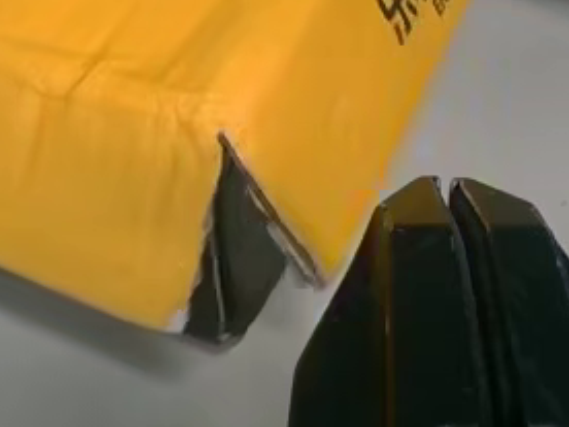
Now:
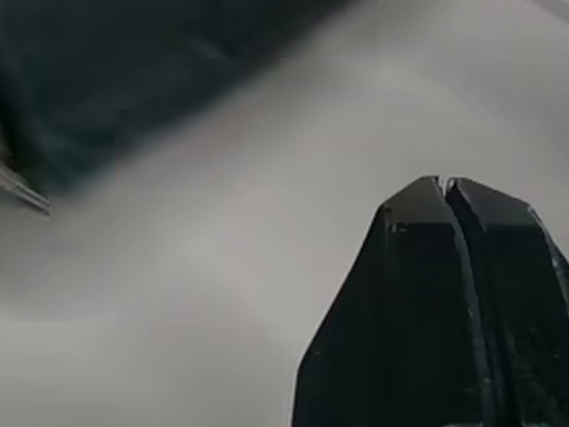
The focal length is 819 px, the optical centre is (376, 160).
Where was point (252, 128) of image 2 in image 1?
hidden
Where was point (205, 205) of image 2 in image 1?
hidden
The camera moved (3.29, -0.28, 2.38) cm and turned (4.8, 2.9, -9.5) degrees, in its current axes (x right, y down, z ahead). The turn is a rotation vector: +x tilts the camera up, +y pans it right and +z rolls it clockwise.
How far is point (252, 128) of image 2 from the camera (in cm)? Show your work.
In image 1: hidden, so can't triangulate
Depth by eye ≈ 21.6 cm
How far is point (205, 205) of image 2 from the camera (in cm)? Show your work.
In image 1: hidden, so can't triangulate
Depth by eye ≈ 19.5 cm
